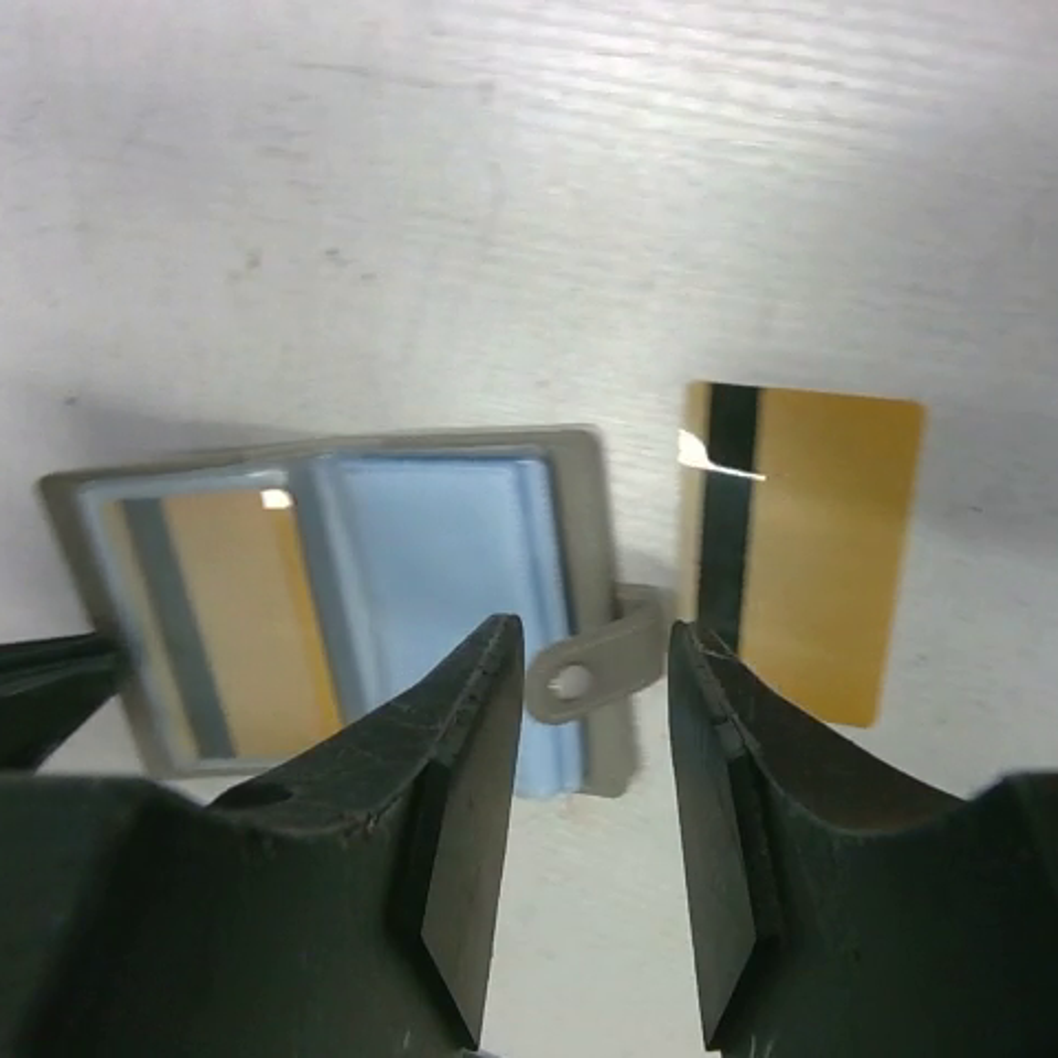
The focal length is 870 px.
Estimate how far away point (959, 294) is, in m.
0.18
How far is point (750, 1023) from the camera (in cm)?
7.6
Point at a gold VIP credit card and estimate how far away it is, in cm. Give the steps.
Position in the image: (799, 479)
Edge pixels: (682, 532), (900, 566)
Span in the image = sqrt((900 - 682)**2 + (566 - 532)**2) = 221 px
Physical span ~ 5.2 cm
Depth = focal length * physical span / span in the image = 870 * 5.2 / 221 = 20.5 cm
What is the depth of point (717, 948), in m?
0.09
